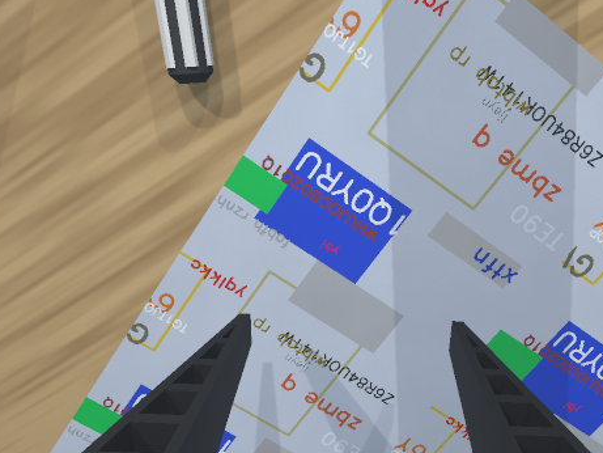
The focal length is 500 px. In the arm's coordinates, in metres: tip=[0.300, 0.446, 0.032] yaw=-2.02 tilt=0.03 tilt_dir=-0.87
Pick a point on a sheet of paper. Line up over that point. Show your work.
Sheet of paper: at (427, 227)
Where the gripper would land: (351, 297)
Gap right in the picture ≈ 0.028 m
Gap up in the picture ≈ 0.030 m
Picture right, in the arm's axes = (cos(yaw), sin(yaw)) = (cos(-2.02), sin(-2.02)) = (-0.434, -0.901)
Picture up, in the arm's axes = (-sin(yaw), cos(yaw)) = (0.901, -0.434)
Move = gap right · picture right + gap up · picture up = 0.028 · (-0.434, -0.901) + 0.030 · (0.901, -0.434) = (0.015, -0.038) m
Goal = tip + move = (0.300, 0.446) + (0.015, -0.038) = (0.315, 0.408) m
Distance to move = √(0.015² + (-0.038)²) = 0.041 m
Lined up to begin with (within 0.02 m)? 0.041 ≥ 0.02, so no
